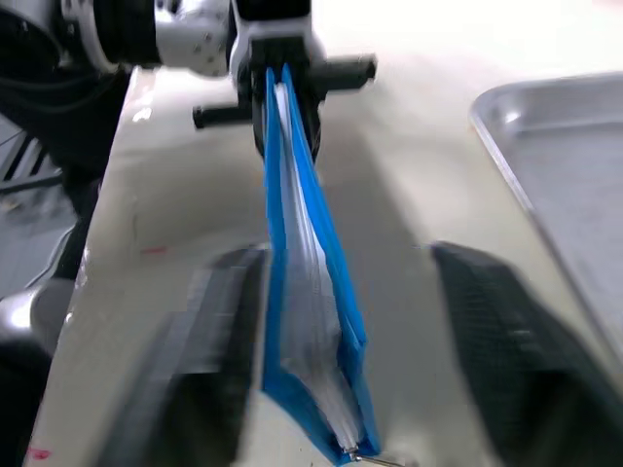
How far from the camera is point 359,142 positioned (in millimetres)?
283

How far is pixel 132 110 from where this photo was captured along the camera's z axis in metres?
0.373

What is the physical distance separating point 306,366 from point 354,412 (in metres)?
0.026

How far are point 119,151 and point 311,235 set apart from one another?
10.41 inches

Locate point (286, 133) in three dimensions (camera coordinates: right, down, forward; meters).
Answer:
(-0.011, -0.042, 0.165)

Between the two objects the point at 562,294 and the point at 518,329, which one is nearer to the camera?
the point at 518,329

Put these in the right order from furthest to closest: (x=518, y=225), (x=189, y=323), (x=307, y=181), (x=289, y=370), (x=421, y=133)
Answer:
(x=421, y=133) → (x=518, y=225) → (x=307, y=181) → (x=289, y=370) → (x=189, y=323)

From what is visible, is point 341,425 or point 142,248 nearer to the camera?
point 341,425

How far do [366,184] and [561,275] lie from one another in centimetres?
12.1

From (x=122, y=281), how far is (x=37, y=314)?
0.634 ft

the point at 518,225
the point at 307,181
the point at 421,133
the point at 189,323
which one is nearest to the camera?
the point at 189,323

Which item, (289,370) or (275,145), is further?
(275,145)

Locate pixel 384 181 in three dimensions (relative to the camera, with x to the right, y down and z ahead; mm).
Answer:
(47, -33, 252)

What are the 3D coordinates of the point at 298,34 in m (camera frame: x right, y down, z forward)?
(-0.008, -0.118, 0.229)

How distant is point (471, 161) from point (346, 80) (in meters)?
0.100

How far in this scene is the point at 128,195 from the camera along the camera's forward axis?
278 millimetres

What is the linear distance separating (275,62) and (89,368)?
190mm

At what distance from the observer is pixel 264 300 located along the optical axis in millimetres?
93

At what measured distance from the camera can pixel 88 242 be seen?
247 millimetres

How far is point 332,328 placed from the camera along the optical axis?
0.103m

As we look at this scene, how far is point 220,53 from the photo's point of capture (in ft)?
0.948

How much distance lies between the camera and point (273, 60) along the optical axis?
0.727ft

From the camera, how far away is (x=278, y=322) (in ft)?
0.317
